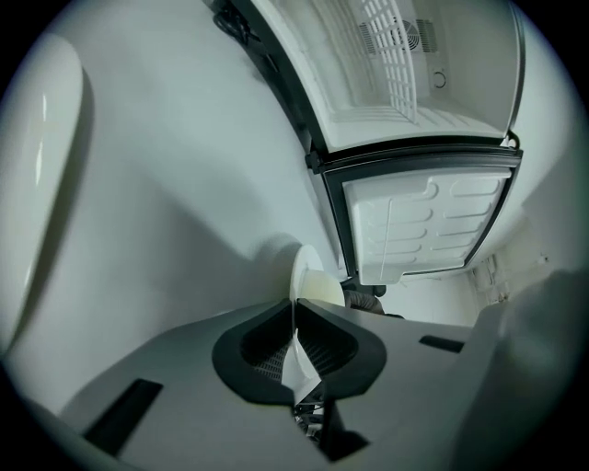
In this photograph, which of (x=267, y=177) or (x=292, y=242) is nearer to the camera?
(x=267, y=177)

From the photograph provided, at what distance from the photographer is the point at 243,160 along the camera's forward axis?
124 mm

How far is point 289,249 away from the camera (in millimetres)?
187

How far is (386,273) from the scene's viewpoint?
1.242 ft

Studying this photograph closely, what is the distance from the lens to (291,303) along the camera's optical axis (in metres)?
0.103

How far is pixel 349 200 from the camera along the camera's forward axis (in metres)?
0.232

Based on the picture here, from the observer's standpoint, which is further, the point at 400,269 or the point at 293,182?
the point at 400,269

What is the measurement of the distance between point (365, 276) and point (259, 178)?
0.419 metres

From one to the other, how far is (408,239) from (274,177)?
353mm

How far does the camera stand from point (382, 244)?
332 mm

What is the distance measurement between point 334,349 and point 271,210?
14.1 centimetres

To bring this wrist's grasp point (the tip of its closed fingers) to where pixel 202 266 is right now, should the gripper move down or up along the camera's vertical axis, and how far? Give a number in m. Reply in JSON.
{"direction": "up", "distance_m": 0.030}

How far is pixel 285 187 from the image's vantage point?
190 mm

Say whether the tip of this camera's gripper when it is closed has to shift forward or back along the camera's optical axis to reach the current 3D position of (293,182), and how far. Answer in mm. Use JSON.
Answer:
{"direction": "forward", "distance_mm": 101}

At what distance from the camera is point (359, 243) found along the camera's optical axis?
0.296 metres

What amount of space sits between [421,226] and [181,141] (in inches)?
16.83

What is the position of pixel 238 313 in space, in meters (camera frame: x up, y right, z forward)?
(-0.053, -0.036, 0.081)

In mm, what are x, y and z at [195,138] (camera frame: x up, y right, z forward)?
(72, -73, 80)

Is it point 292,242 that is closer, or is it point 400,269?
point 292,242

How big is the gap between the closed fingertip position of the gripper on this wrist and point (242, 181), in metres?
0.117

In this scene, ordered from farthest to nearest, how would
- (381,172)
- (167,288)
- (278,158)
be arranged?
(381,172)
(278,158)
(167,288)

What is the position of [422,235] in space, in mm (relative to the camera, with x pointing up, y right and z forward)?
(-4, 323, 272)

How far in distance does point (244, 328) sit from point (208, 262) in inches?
2.07

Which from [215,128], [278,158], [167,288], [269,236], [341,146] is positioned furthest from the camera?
[341,146]

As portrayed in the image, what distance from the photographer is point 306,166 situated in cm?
26.5

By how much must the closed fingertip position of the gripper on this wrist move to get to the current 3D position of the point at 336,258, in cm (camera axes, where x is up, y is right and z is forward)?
(-2.5, 12.5, 30.0)

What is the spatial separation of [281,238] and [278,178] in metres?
0.080
